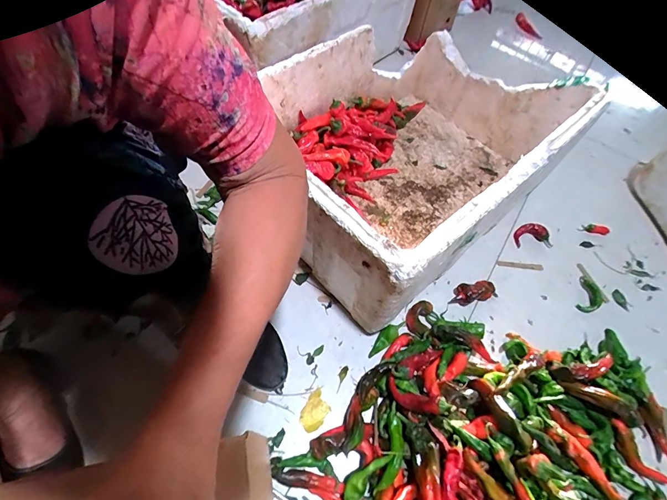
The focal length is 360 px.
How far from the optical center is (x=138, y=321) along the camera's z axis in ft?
2.057

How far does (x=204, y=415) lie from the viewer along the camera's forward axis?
19.1 centimetres

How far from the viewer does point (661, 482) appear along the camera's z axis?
565 mm

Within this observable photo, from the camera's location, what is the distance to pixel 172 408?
0.185 m

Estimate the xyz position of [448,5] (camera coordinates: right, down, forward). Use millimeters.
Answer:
(380, -810, 1175)

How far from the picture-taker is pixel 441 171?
33.70 inches

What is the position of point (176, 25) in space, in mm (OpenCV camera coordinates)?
(-93, -134, 211)

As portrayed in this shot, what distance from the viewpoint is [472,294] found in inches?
26.59

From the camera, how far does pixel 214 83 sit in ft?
0.788

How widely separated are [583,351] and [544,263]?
193 millimetres

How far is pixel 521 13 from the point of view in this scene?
1402 mm

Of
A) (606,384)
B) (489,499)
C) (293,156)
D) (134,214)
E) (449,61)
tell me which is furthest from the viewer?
(449,61)

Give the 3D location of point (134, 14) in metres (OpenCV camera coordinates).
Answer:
(-0.110, -0.131, 0.197)

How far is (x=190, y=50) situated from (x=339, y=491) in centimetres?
55.7

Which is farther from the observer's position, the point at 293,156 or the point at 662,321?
the point at 662,321

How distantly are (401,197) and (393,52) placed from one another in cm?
64.1

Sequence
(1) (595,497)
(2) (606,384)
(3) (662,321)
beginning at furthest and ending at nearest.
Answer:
(3) (662,321) > (2) (606,384) > (1) (595,497)

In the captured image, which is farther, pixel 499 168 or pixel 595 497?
pixel 499 168

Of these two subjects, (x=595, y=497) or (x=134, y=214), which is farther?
(x=595, y=497)

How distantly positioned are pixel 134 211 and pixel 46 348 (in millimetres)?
516

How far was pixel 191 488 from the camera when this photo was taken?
17.2cm

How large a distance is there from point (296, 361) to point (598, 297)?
2.105 feet

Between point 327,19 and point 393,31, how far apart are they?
0.420 meters
